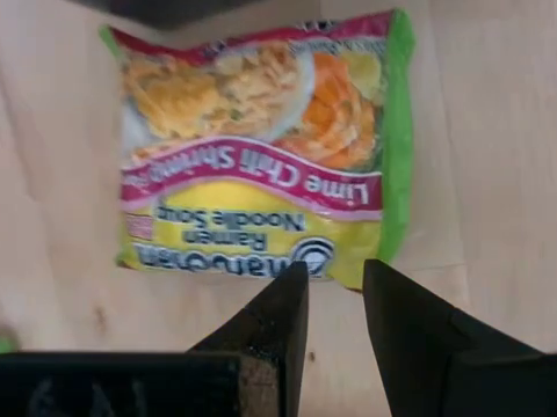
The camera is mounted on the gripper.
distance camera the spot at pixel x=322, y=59 14.7cm
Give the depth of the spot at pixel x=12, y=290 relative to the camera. 24.8cm
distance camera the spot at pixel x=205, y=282 20.8cm
